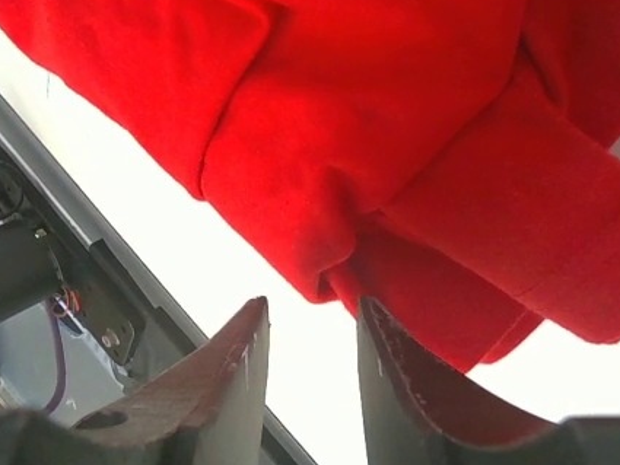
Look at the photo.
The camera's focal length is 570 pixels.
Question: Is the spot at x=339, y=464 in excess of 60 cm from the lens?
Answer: No

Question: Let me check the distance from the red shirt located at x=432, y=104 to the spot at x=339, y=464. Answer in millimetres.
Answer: They're about 235 mm apart.

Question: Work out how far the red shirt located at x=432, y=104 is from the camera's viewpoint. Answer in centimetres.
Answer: Looks like 12.8 cm.

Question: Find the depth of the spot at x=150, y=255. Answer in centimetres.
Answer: 34.5 cm, roughly.

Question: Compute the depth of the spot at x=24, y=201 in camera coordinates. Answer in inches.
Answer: 16.3 in, roughly.

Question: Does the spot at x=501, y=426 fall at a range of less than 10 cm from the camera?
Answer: Yes

